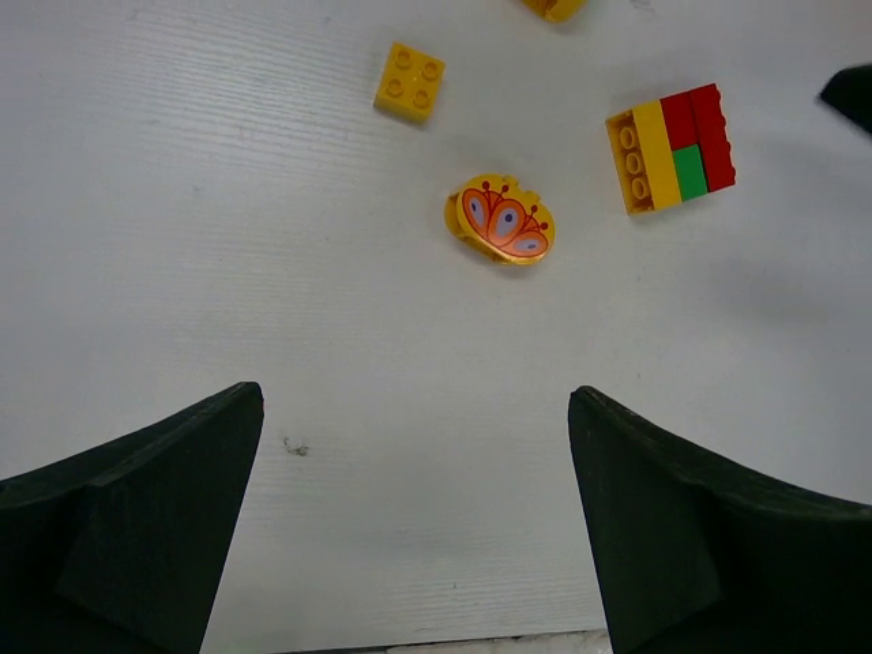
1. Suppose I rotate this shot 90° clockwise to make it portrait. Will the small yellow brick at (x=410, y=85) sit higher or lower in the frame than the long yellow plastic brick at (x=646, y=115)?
higher
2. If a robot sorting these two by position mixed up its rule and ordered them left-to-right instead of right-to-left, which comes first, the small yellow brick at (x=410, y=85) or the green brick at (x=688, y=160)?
the small yellow brick
